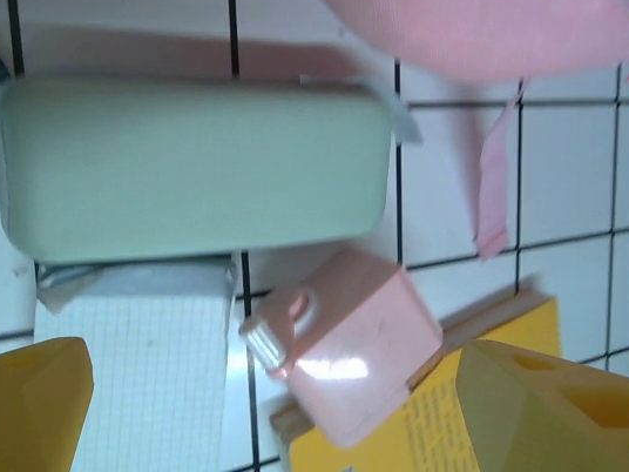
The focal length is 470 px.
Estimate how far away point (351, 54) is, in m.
0.260
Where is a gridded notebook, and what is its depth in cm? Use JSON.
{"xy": [129, 378], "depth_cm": 23.0}
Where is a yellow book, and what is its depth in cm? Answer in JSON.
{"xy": [423, 426], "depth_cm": 28.3}
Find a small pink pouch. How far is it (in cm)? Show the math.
Pixel: (346, 349)
Edge pixels: (290, 392), (408, 282)
Size in pixels = sqrt((408 - 290)^2 + (392 - 282)^2) = 161 px
Real size ≈ 7.5 cm
Depth = focal length * real size / size in pixels = 470 * 7.5 / 161 = 21.9 cm
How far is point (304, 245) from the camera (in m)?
0.259
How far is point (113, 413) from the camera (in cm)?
22.8
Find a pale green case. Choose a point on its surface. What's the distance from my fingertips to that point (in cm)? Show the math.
Where the fingertips would meet: at (274, 362), depth ≈ 9.4 cm
Pale green case: at (194, 167), depth ≈ 19.0 cm
Ahead = object depth - fingertip depth = 19.0 - 9.4 = 9.6 cm
Right of the fingertips ≈ -3.1 cm
Down from the fingertips ≈ -4.5 cm
Straight-line distance = sqrt(ahead^2 + right^2 + down^2) = sqrt(9.6^2 + (-3.1)^2 + (-4.5)^2) = 11.0 cm
